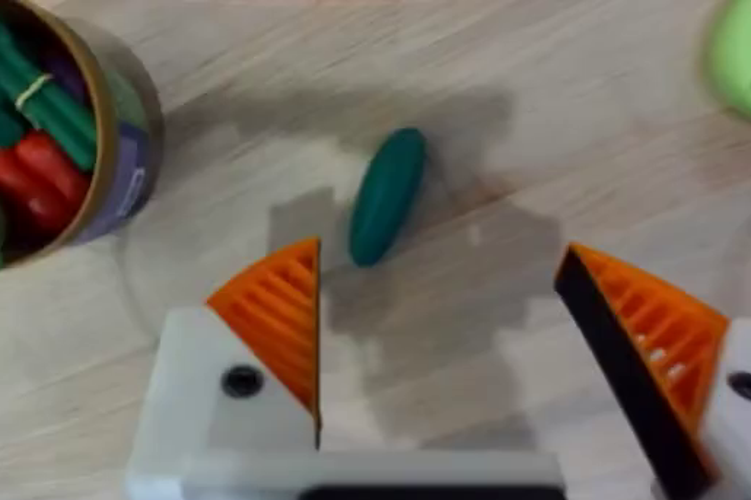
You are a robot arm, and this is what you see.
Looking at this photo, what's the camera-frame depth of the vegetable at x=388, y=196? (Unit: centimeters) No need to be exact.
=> 32
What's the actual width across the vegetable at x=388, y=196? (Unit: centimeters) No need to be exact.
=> 3
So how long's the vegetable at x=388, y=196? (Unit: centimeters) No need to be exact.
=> 9
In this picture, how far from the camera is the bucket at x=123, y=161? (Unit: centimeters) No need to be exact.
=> 30
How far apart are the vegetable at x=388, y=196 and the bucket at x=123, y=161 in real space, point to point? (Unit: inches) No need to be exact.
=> 6
